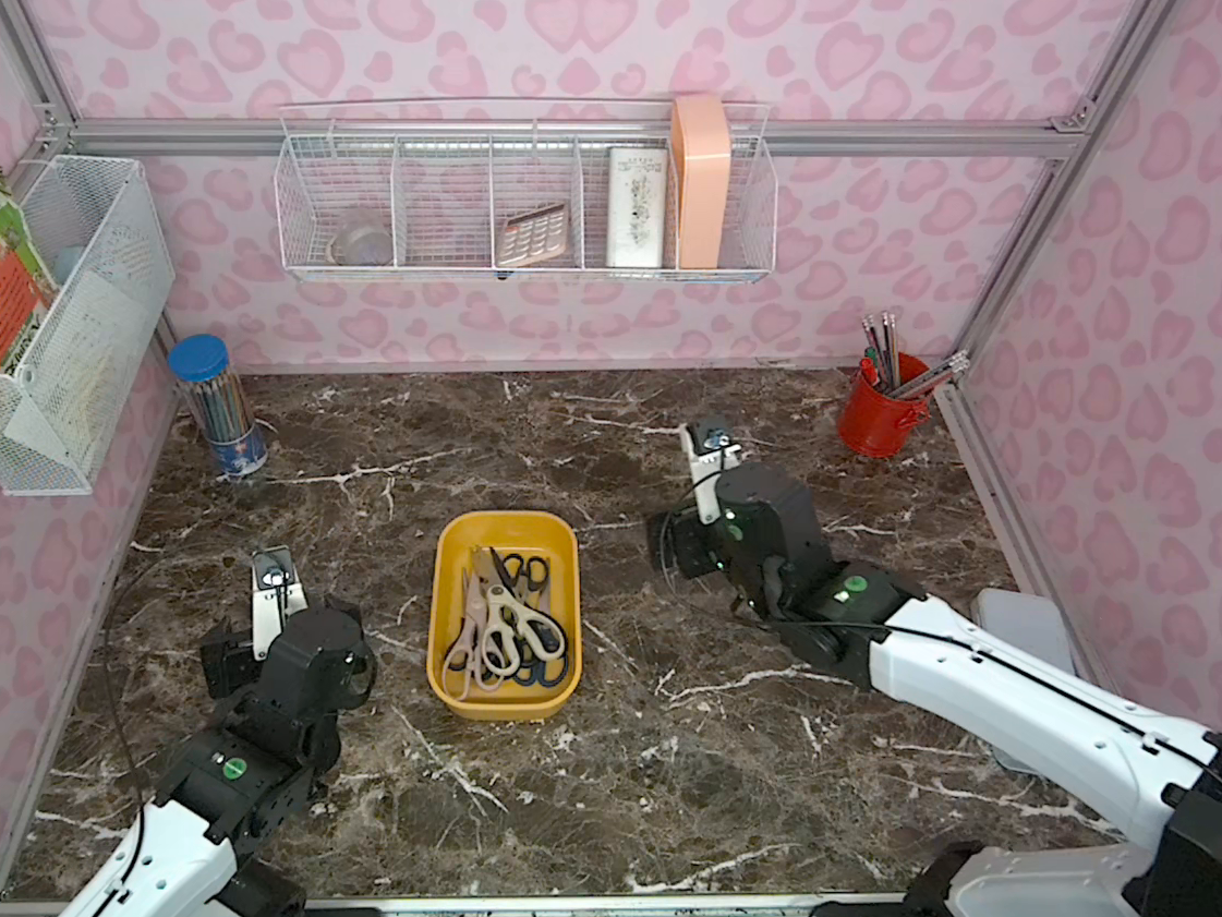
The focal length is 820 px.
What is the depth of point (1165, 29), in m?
0.860
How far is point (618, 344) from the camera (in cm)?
124.6
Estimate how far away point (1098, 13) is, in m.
0.887
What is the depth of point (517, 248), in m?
0.951
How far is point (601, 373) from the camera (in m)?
1.228
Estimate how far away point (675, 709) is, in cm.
90.3
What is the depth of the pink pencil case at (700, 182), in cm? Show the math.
Opposite edges: (700, 94), (700, 270)
True size ≈ 18.6 cm
Size in the image = 270 − 94 = 176 px
Distance from the camera = focal length × true size ÷ size in the image = 820 × 18.6 ÷ 176 = 86.7 cm
